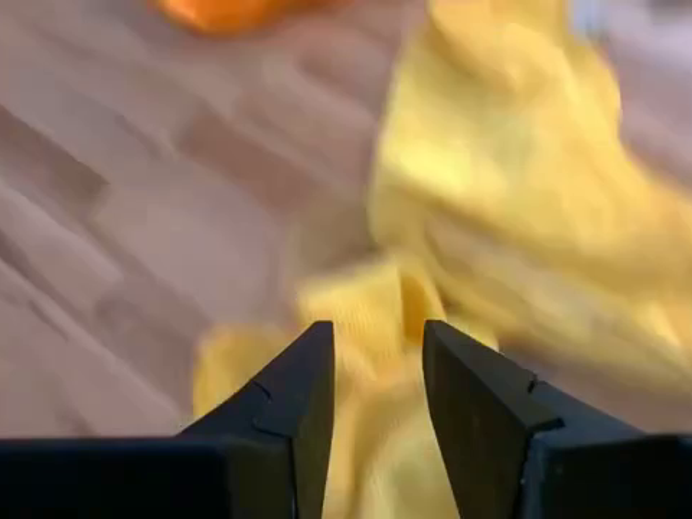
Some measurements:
| depth reading for the spot at pixel (555, 144) | 247 millimetres |
| dist the spot at pixel (372, 371) to the spot at pixel (123, 59) | 313 millimetres |
| lens-to-spot at pixel (123, 59) distance | 352 millimetres |
| the spot at pixel (633, 280) camera depth | 246 millimetres |
| farther item, the spot at pixel (13, 237) vs the spot at pixel (691, 276) | The spot at pixel (13, 237) |
| nearest to cam (the spot at pixel (575, 475)|the spot at pixel (372, 371)) | The spot at pixel (575, 475) |
| d(the spot at pixel (555, 144), the spot at pixel (691, 276)) | 99 millimetres |
